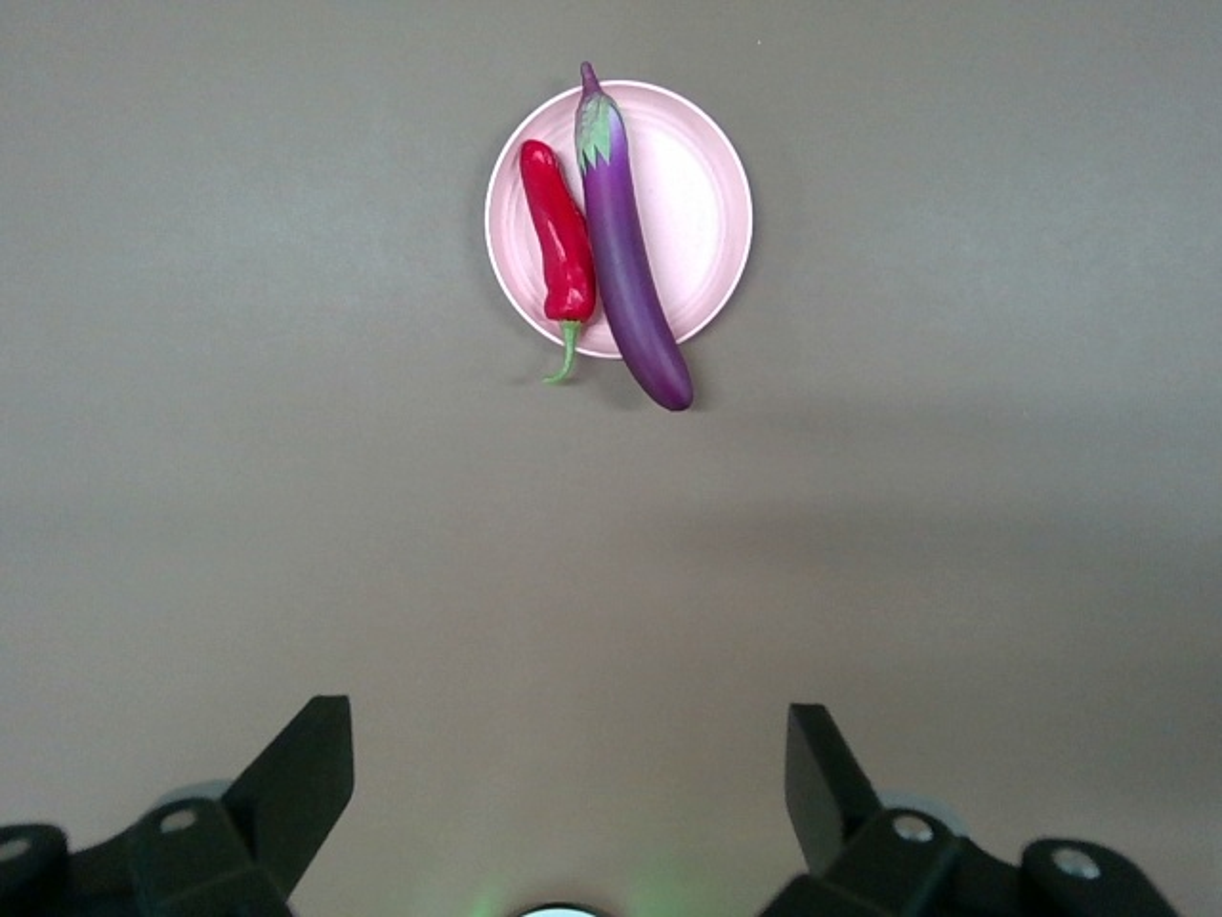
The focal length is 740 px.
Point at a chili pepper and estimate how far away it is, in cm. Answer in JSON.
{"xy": [558, 220], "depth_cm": 54.2}
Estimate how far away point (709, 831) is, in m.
0.673
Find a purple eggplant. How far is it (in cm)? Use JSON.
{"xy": [634, 314], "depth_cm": 52.8}
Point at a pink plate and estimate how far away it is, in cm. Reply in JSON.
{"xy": [694, 195], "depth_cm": 56.5}
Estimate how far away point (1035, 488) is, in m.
0.615
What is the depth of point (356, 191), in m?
0.568
